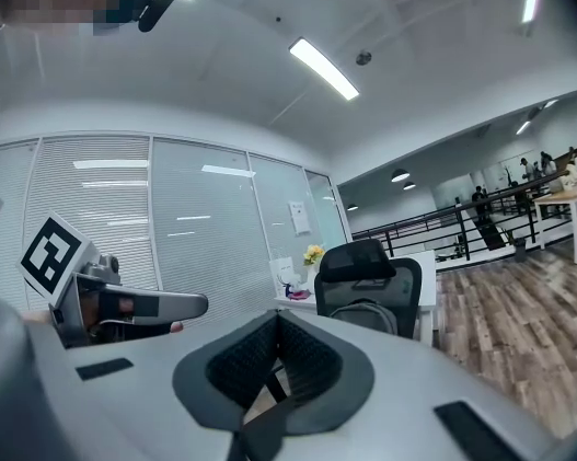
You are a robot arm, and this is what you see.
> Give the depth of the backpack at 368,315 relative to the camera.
566 millimetres.
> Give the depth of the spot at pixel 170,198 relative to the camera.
1300 millimetres.
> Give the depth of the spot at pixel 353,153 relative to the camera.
3459 millimetres.
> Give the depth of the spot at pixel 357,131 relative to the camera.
3256 millimetres.
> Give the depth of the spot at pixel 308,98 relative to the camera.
2522 millimetres.
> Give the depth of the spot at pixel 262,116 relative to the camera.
2563 millimetres.
